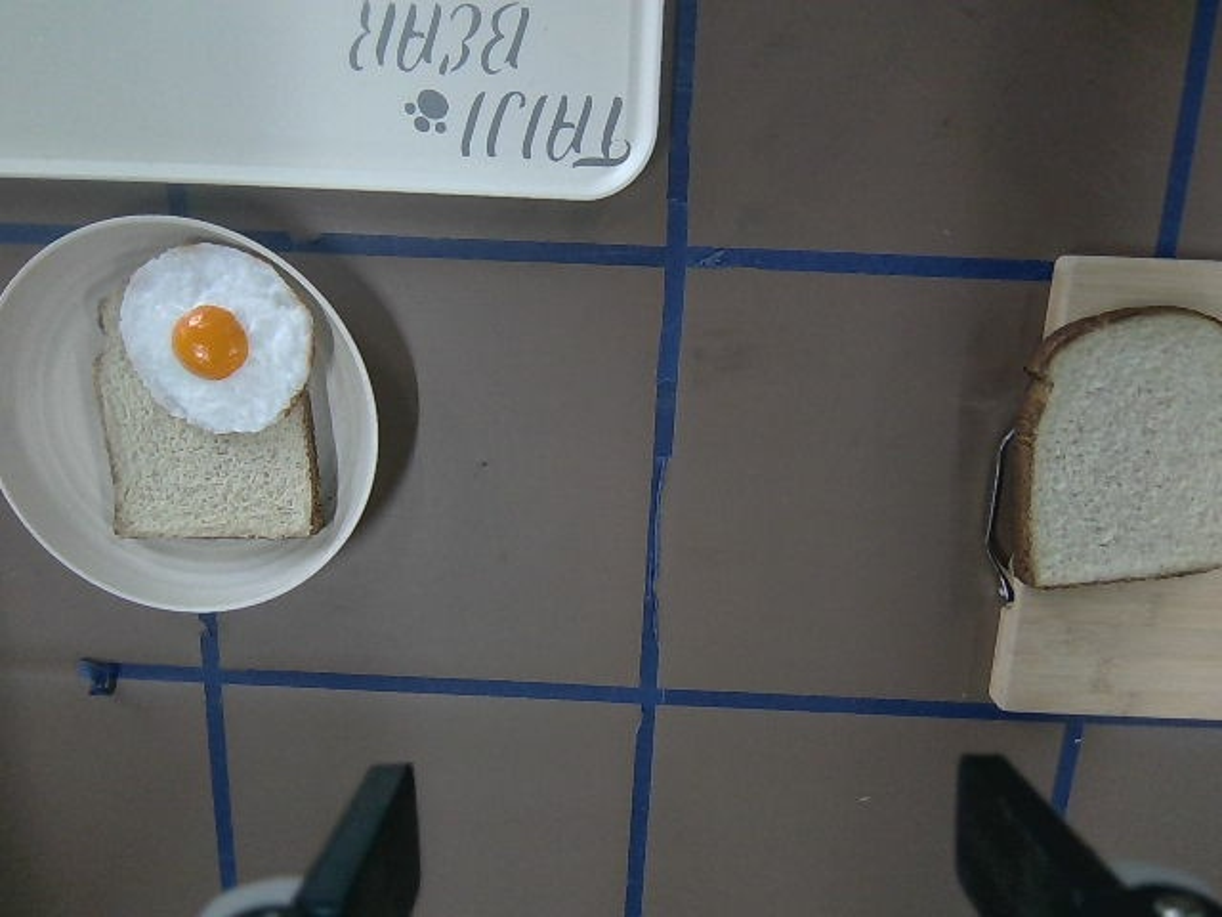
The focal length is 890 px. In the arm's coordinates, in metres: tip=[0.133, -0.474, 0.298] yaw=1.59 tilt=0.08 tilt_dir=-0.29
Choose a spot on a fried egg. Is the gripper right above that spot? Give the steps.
Fried egg: at (218, 335)
Spot straight below the gripper: (653, 459)
Offset right in the image ≈ -0.204 m
Offset up in the image ≈ 0.071 m
Image right, in the arm's axes = (cos(yaw), sin(yaw)) = (cos(1.59), sin(1.59)) = (-0.019, 1.000)
Image up, in the arm's axes = (-sin(yaw), cos(yaw)) = (-1.000, -0.019)
Move = offset right × image right + offset up × image up = -0.204 × (-0.019, 1.000) + 0.071 × (-1.000, -0.019) = (-0.067, -0.205) m
New position = tip + move = (0.133, -0.474) + (-0.067, -0.205) = (0.066, -0.679) m
Length of the move = √((-0.067)² + (-0.205)²) = 0.216 m
Lined up (within 0.02 m)? 0.216 ≥ 0.02, so no
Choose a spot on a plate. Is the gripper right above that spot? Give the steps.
Plate: at (58, 488)
Spot straight below the gripper: (653, 459)
Offset right in the image ≈ -0.307 m
Offset up in the image ≈ -0.005 m
Image right, in the arm's axes = (cos(yaw), sin(yaw)) = (cos(1.59), sin(1.59)) = (-0.019, 1.000)
Image up, in the arm's axes = (-sin(yaw), cos(yaw)) = (-1.000, -0.019)
Move = offset right × image right + offset up × image up = -0.307 × (-0.019, 1.000) + (-0.005) × (-1.000, -0.019) = (0.011, -0.307) m
New position = tip + move = (0.133, -0.474) + (0.011, -0.307) = (0.144, -0.781) m
Length of the move = √(0.011² + (-0.307)²) = 0.307 m
Lined up (within 0.02 m)? 0.307 ≥ 0.02, so no
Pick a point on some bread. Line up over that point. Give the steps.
Bread: at (1117, 430)
Spot straight below the gripper: (653, 459)
Offset right in the image ≈ 0.222 m
Offset up in the image ≈ 0.015 m
Image right, in the arm's axes = (cos(yaw), sin(yaw)) = (cos(1.59), sin(1.59)) = (-0.019, 1.000)
Image up, in the arm's axes = (-sin(yaw), cos(yaw)) = (-1.000, -0.019)
Move = offset right × image right + offset up × image up = 0.222 × (-0.019, 1.000) + 0.015 × (-1.000, -0.019) = (-0.019, 0.222) m
New position = tip + move = (0.133, -0.474) + (-0.019, 0.222) = (0.114, -0.252) m
Length of the move = √((-0.019)² + 0.222²) = 0.223 m
Already lined up (within 0.02 m)? 0.223 ≥ 0.02, so no
